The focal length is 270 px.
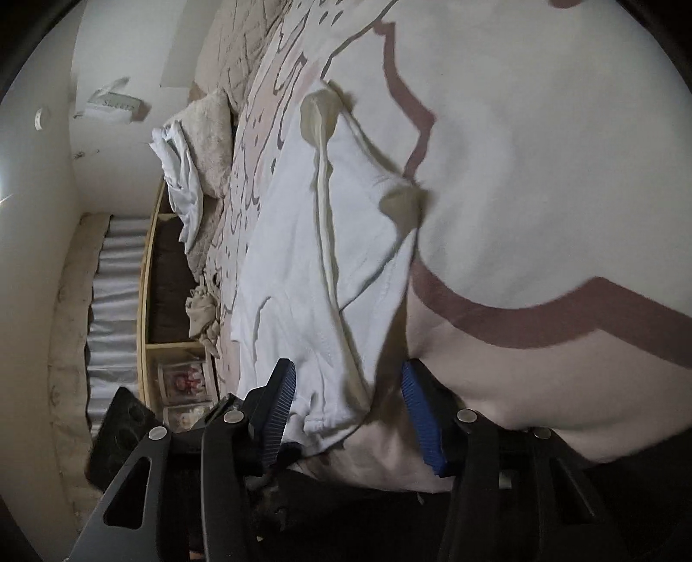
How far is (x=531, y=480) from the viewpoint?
0.047 m

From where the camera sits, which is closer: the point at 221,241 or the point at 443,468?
the point at 443,468

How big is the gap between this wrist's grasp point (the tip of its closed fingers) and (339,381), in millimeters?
10

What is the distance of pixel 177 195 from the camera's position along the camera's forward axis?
79.1 centimetres

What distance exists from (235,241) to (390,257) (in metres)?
0.557

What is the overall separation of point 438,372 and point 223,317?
2.181ft

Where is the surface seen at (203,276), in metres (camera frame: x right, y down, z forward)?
(-0.606, -0.090, 1.012)

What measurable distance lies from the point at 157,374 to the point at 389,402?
102.7 cm

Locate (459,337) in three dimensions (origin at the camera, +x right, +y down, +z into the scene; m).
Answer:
(0.039, 0.014, 0.088)

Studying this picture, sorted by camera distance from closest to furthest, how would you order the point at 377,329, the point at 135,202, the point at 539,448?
1. the point at 539,448
2. the point at 377,329
3. the point at 135,202

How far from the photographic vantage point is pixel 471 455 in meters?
0.058

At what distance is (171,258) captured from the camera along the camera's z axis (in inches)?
39.34

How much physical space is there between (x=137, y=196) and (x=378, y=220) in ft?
5.832

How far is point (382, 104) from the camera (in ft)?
0.373

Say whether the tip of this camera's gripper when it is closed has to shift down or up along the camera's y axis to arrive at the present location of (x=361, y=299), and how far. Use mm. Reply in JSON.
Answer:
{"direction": "up", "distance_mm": 36}

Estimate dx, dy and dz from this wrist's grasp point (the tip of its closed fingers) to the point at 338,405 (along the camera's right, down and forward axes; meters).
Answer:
(-0.006, 0.022, 0.010)

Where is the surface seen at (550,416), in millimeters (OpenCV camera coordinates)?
(61, 36, 58)

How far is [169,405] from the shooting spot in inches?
30.23

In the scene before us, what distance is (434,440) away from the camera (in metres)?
0.071

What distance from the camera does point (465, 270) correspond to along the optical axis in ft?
0.267

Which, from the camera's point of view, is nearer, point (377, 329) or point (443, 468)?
point (443, 468)

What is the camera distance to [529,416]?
64 millimetres

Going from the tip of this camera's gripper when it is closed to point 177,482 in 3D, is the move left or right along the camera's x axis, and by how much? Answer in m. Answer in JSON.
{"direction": "left", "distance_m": 0.052}

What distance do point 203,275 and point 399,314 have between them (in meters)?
1.108

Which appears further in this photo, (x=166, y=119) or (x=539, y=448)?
(x=166, y=119)

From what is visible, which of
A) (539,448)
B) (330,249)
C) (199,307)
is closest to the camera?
(539,448)

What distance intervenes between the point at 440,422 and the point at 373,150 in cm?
12.3
